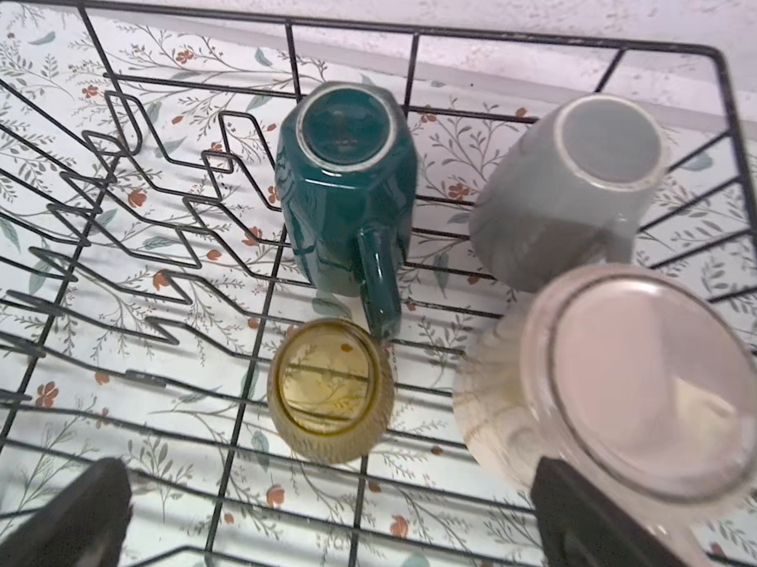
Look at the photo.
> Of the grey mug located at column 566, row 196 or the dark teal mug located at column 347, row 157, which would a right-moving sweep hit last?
The grey mug.
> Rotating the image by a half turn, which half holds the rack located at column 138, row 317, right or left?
Right.
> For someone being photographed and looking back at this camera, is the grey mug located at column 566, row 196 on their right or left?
Left.
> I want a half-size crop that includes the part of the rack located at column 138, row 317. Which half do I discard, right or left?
Right.
